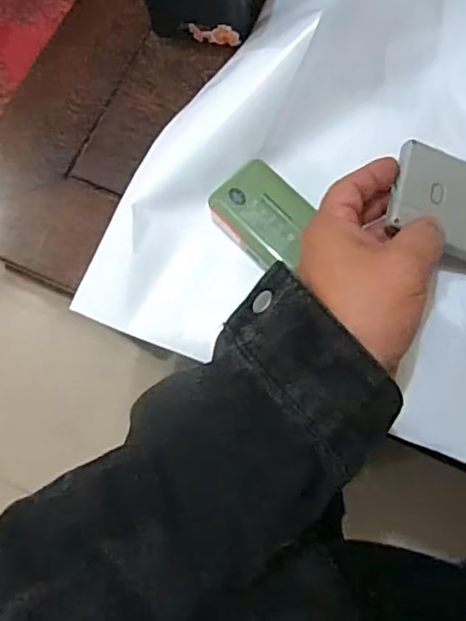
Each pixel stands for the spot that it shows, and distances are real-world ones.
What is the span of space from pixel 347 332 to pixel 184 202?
0.622 feet

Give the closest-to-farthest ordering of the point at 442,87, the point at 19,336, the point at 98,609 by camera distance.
the point at 98,609, the point at 442,87, the point at 19,336

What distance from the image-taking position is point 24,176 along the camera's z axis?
1.548ft

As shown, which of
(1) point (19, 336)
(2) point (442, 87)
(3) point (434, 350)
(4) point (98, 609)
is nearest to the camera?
(4) point (98, 609)

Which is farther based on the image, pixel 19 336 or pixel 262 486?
pixel 19 336

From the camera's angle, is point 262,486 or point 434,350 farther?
point 434,350

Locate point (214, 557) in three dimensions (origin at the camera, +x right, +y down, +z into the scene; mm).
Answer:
(-8, 113, 308)

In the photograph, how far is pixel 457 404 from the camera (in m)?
0.406

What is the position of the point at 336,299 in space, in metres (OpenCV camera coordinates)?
(0.054, -0.007, 0.318)

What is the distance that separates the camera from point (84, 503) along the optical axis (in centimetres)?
30.7

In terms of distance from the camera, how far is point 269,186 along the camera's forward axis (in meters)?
0.424

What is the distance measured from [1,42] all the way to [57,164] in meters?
0.462

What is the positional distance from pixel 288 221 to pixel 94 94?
20.7cm

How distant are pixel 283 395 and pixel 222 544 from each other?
74 millimetres

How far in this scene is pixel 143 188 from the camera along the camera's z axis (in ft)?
1.458

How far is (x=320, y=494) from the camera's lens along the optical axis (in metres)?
0.304

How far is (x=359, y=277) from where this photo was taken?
1.040ft

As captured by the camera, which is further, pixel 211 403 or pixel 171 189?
pixel 171 189

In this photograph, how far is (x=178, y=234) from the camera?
448mm

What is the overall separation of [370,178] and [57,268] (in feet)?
0.804

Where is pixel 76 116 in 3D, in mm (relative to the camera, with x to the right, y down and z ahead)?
(-130, -161, 484)

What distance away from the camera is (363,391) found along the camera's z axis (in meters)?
0.308

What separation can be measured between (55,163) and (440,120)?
308mm
